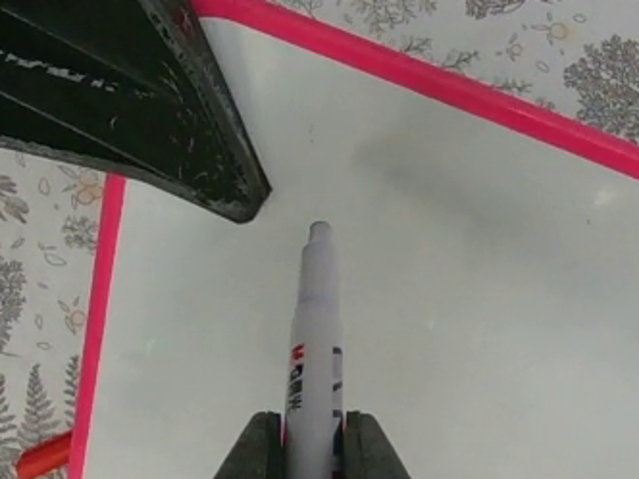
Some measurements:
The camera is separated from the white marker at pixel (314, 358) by 0.14 metres.
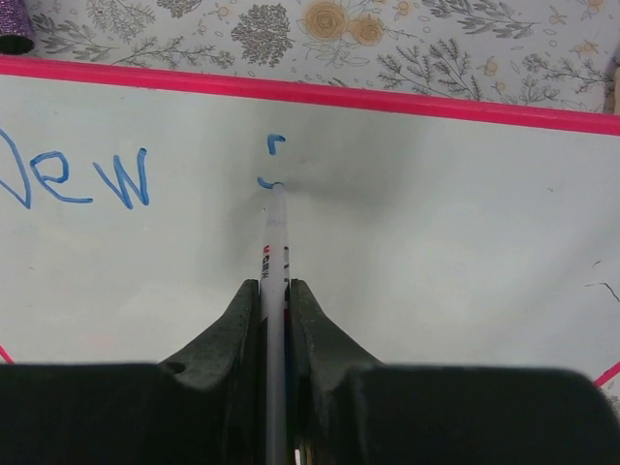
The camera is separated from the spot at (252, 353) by 0.08 metres.
